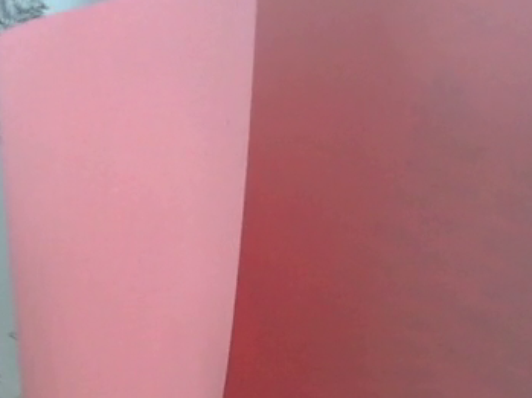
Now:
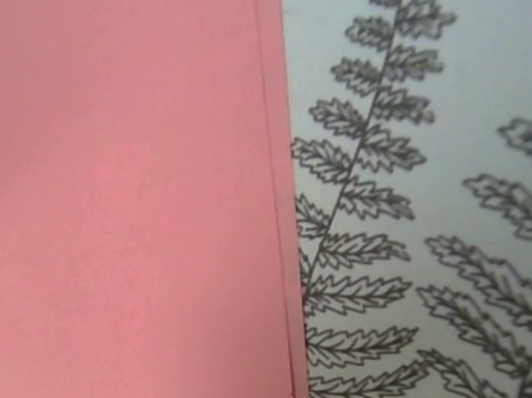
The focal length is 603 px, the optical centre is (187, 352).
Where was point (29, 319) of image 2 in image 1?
[197, 377]
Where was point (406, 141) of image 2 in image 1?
out of view
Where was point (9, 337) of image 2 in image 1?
out of view
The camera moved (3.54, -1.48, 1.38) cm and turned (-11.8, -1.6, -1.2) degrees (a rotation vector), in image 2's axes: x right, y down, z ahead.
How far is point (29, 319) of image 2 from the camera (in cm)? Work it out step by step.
Match in image 1: (197, 377)
Lens distortion: small
Corrected for the turn = (197, 377) rotated by (11.8, 1.6, 1.2) degrees = (215, 252)
Parallax in x = 215 - 29 = 186 px
Pixels from centre = 215 - 187 = 28 px
Depth = (focal length × move right - pixels from centre × move ahead) / parallax = (603 × 3.54 - 28 × 1.38) / 186 = (2134.62 - 38.64) / 186 = 2095.98 / 186 = 11.3 cm
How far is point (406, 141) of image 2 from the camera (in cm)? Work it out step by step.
Match in image 1: out of view, so can't triangulate
Estimated depth ≈ 5.2 cm
